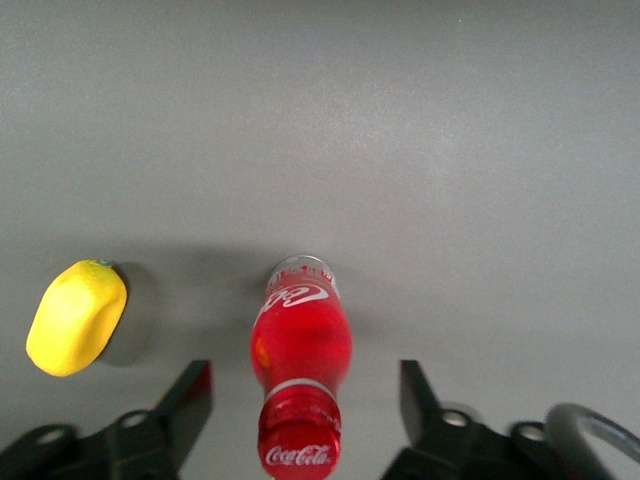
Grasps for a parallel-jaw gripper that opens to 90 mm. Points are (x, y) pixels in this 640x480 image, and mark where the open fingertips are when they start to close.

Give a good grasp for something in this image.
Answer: [[41, 295], [128, 326]]

